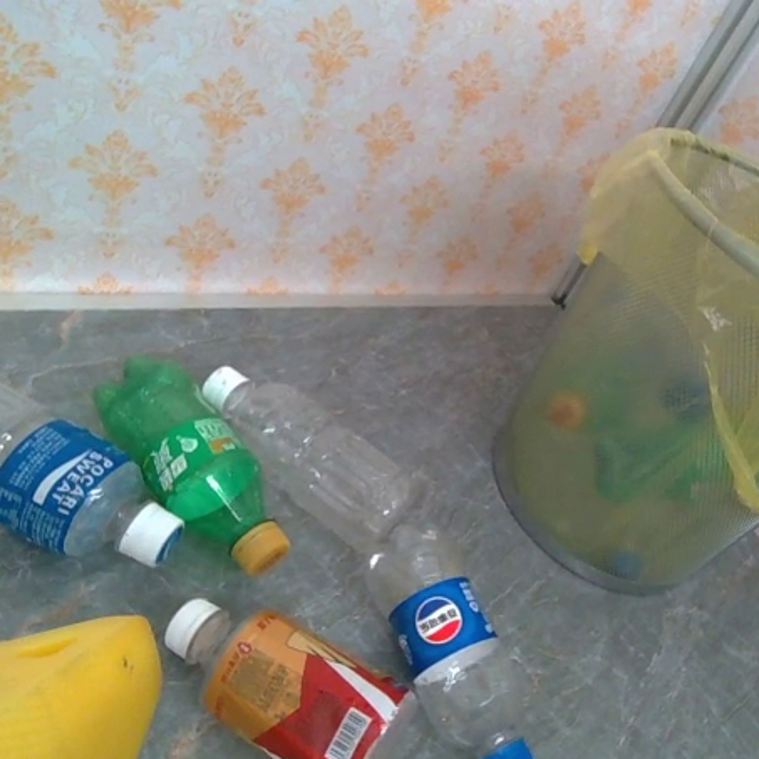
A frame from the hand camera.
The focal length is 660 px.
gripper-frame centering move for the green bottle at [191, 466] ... 17 centimetres to the left, 13 centimetres down.
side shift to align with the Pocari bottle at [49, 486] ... 22 centimetres to the left.
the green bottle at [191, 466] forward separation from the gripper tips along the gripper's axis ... 26 centimetres.
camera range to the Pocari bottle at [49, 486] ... 34 centimetres.
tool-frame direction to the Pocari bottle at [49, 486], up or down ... Down.
